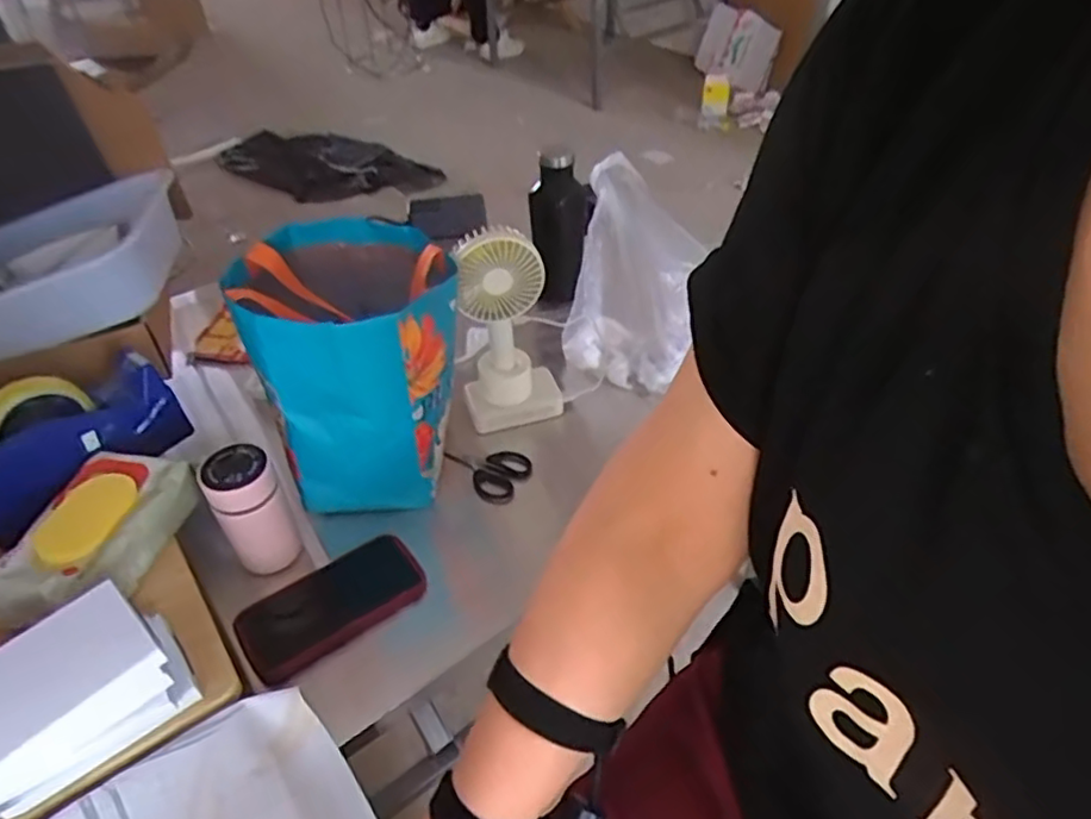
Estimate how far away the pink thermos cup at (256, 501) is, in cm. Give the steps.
Edges: (222, 448), (283, 571)
Actual span: about 13.4 cm
Span in the image = sqrt((283 - 222)^2 + (571 - 448)^2) = 137 px
Focal length: about 710 px
Distance from the camera = focal length * actual span / span in the image = 710 * 13.4 / 137 = 69.4 cm
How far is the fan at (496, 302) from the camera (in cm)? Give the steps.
Edges: (490, 227), (520, 426)
Actual span: about 23.6 cm
Span in the image = sqrt((520 - 490)^2 + (426 - 227)^2) = 201 px
Distance from the camera = focal length * actual span / span in the image = 710 * 23.6 / 201 = 83.4 cm
